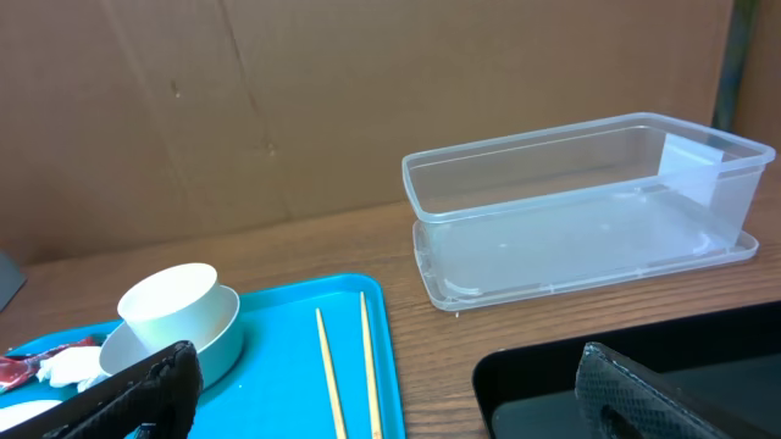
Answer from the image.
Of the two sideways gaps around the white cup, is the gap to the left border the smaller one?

Yes

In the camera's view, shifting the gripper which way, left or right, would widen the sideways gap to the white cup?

Right

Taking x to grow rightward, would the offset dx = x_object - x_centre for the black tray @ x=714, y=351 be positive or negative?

Positive

